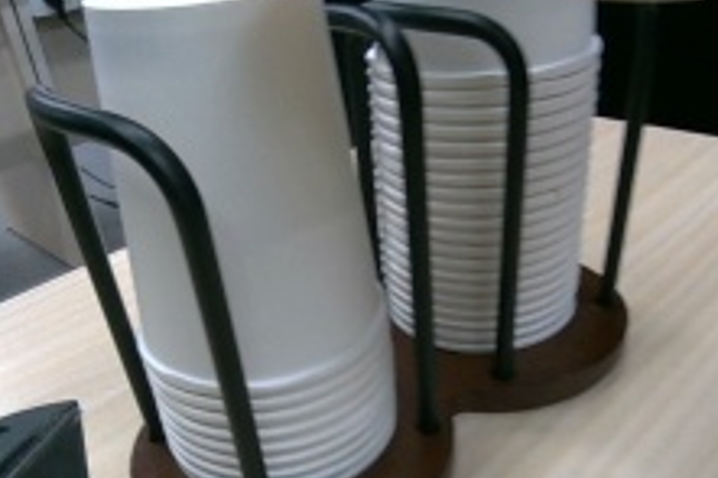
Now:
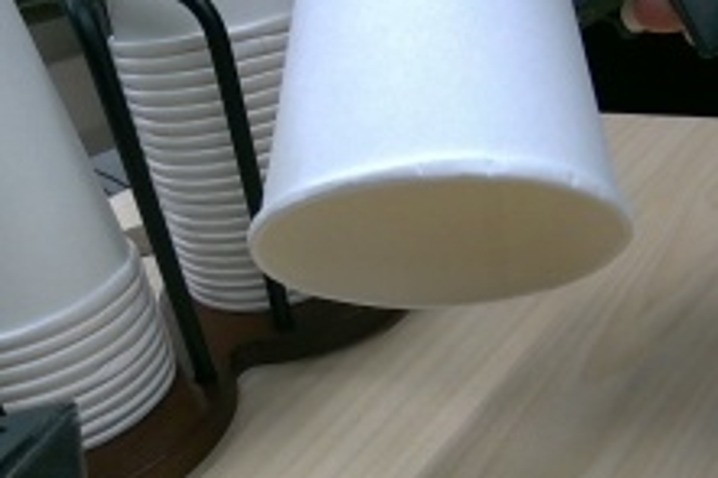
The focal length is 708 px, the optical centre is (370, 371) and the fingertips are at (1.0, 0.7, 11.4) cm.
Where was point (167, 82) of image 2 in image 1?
[459, 118]
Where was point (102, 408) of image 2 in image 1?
[337, 457]
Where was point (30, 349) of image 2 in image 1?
[291, 397]
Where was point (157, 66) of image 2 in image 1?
[452, 100]
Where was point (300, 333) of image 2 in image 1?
[519, 383]
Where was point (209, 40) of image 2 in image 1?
[510, 80]
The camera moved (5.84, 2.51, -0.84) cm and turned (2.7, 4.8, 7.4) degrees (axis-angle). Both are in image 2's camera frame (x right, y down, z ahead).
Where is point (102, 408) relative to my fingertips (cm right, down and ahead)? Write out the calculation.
In image 1: (337, 457)
Lens distortion: small
With the camera's turn undone = (337, 457) rotated by (-2.7, -4.8, -7.4) degrees = (291, 499)
Shift in x = 291 - 102 = 189 px
Pixels from centre = 291 - 370 = -79 px
Depth = (focal length * move right - pixels from centre * move ahead) / shift = (708 * 5.84 - (-79) * (-0.84)) / 189 = (4134.72 - 66.36) / 189 = 4068.36 / 189 = 21.5 cm
Right of the camera = (x - centre x) * depth / focal length = (102 - 370) * 21.5 / 708 = -8.1 cm
Down from the camera = (y - centre y) * depth / focal length = (408 - 371) * 21.5 / 708 = 1.1 cm
Offset = (right, down, depth) - fingertips = (-8.1, 1.1, 21.5) - (1.0, 0.7, 11.4) = (-9.1, 0.4, 10.1) cm
Between the fingers? no
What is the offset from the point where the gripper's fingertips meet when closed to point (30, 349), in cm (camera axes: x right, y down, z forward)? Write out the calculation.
In image 1: (291, 397)
Lens distortion: small
With the camera's turn undone = (291, 397) rotated by (-2.7, -4.8, -7.4) degrees = (236, 445)
Shift in x = 236 - 30 = 206 px
Pixels from centre = 236 - 370 = -134 px
Depth = (focal length * move right - pixels from centre * move ahead) / shift = (708 * 5.84 - (-134) * (-0.84)) / 206 = (4134.72 - 112.56) / 206 = 4022.16 / 206 = 19.5 cm
Right of the camera = (x - centre x) * depth / focal length = (30 - 370) * 19.5 / 708 = -9.4 cm
Down from the camera = (y - centre y) * depth / focal length = (349 - 371) * 19.5 / 708 = -0.6 cm
Offset = (right, down, depth) - fingertips = (-9.4, -0.6, 19.5) - (1.0, 0.7, 11.4) = (-10.4, -1.3, 8.1) cm
Between the fingers? no
